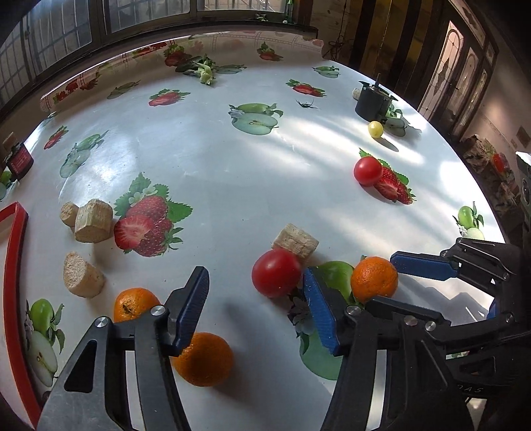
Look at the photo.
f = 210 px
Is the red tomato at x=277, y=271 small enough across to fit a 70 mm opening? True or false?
True.
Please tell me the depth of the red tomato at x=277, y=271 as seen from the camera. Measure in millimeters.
About 117 mm.
